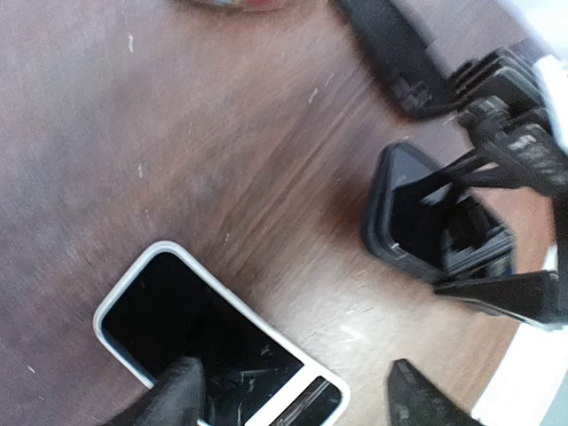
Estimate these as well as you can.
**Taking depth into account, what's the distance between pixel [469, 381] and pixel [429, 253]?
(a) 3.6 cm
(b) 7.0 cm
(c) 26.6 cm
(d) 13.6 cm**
(d)

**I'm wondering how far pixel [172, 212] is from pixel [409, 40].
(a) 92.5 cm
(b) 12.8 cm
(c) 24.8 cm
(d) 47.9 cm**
(c)

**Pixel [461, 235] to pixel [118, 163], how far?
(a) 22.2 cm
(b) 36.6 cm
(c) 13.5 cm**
(a)

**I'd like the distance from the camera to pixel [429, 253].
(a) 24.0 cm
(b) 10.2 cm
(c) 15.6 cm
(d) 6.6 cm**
(c)

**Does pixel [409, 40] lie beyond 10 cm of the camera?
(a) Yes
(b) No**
(a)

